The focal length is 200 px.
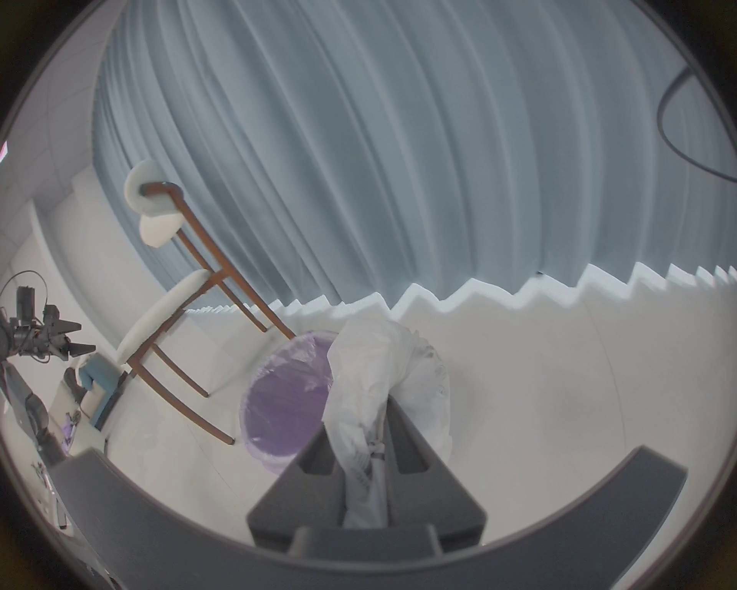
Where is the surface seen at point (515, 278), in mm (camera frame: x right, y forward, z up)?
(400, 463, 46)

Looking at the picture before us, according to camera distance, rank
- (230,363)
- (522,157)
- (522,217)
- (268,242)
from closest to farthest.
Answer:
(522,157) → (522,217) → (268,242) → (230,363)

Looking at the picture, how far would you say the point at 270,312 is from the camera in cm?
61.5

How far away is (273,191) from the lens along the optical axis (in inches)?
20.74

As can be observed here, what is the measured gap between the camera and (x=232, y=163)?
519 mm

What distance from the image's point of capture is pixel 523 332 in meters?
0.413

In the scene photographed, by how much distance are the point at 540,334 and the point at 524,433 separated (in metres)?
0.239

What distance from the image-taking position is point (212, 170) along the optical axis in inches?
22.07

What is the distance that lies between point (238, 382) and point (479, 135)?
1.127m

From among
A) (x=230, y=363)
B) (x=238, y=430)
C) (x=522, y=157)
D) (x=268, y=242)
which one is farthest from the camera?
(x=230, y=363)

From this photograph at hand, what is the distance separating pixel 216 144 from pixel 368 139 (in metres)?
0.533

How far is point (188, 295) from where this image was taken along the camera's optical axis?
0.411 meters

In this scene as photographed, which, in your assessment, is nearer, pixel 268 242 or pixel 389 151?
pixel 389 151

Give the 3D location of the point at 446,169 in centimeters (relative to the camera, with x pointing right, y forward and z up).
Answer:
(18.9, 40.8, 30.0)

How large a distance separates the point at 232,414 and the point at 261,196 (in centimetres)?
80.9

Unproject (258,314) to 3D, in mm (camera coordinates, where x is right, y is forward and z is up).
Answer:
(-650, 1085, -115)

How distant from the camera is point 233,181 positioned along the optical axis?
0.561m

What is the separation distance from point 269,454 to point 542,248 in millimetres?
743

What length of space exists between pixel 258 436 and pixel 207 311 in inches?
81.08

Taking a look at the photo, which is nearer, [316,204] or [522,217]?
[522,217]

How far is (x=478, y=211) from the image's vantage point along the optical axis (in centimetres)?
44.1

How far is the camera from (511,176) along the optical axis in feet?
1.031

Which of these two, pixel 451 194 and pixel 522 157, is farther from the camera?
pixel 451 194
